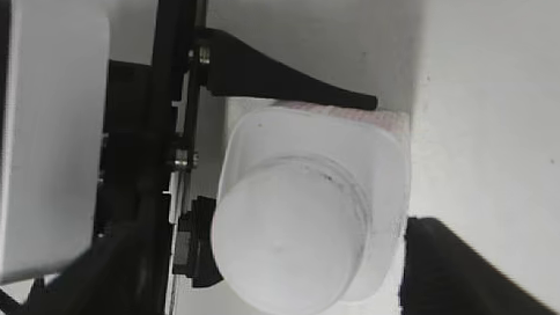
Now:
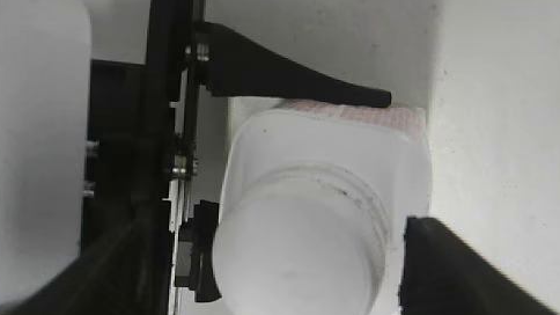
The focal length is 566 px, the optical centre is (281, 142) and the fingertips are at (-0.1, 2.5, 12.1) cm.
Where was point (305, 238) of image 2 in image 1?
[294, 217]
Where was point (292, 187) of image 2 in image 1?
[284, 171]
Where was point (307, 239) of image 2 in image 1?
[296, 217]
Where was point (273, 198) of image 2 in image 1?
[267, 181]
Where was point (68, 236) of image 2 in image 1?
[86, 209]
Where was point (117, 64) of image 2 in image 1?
[126, 64]
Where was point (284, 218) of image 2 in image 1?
[276, 198]
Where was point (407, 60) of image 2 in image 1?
[393, 67]
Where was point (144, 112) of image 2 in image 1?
[150, 109]
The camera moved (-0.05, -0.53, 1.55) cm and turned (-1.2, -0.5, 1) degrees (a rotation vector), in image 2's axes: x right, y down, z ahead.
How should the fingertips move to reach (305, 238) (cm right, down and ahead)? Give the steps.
In image 1: (294, 217)
Lens distortion: small
With the camera's turn undone = (294, 217) rotated by (1.2, 0.5, -1) degrees = (300, 205)
Disparity in y = 205 − 238 = -33 px
Pixels from centre = 205 − 142 = 63 px
Depth = (focal length × move down − pixels from centre × move ahead) ÷ disparity = (566 × (-0.53) − 63 × 1.55) ÷ (-33) = (-299.98 − 97.65) ÷ (-33) = -397.63 ÷ (-33) = 12.0 cm
Right of the camera = (x − centre x) × depth ÷ focal length = (305 − 281) × 12.0 ÷ 566 = 0.5 cm
Down from the camera = (y − centre y) × depth ÷ focal length = (238 − 142) × 12.0 ÷ 566 = 2.0 cm
From the fingertips = (right, down, depth) − fingertips = (0.5, 2.0, 12.0) − (-0.1, 2.5, 12.1) = (0.6, -0.5, -0.1) cm
Between the fingers? yes
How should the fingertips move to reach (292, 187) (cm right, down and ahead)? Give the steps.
In image 1: (284, 171)
Lens distortion: small
With the camera's turn undone = (284, 171) rotated by (1.2, 0.5, -1) degrees = (289, 159)
Disparity in y = 159 − 187 = -28 px
Pixels from centre = 159 − 142 = 17 px
Depth = (focal length × move down − pixels from centre × move ahead) ÷ disparity = (566 × (-0.53) − 17 × 1.55) ÷ (-28) = (-299.98 − 26.35) ÷ (-28) = -326.33 ÷ (-28) = 11.7 cm
Right of the camera = (x − centre x) × depth ÷ focal length = (292 − 281) × 11.7 ÷ 566 = 0.2 cm
Down from the camera = (y − centre y) × depth ÷ focal length = (187 − 142) × 11.7 ÷ 566 = 0.9 cm
From the fingertips = (right, down, depth) − fingertips = (0.2, 0.9, 11.7) − (-0.1, 2.5, 12.1) = (0.3, -1.6, -0.4) cm
Between the fingers? maybe
